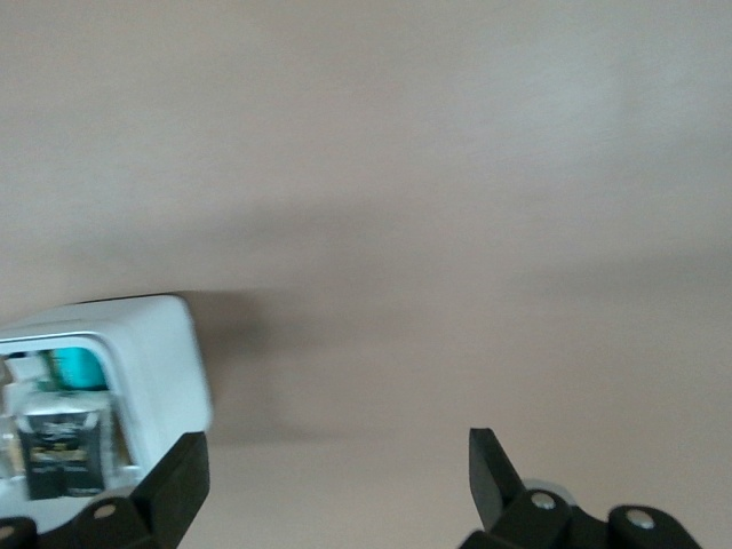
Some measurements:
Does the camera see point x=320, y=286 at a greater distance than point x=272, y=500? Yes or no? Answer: no
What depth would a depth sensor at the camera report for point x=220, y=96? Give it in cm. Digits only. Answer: 36.8
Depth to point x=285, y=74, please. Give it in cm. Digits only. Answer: 36.0
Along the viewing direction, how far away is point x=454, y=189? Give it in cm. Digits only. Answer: 37.0
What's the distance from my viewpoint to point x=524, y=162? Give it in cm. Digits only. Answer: 36.0
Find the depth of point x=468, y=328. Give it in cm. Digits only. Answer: 39.8
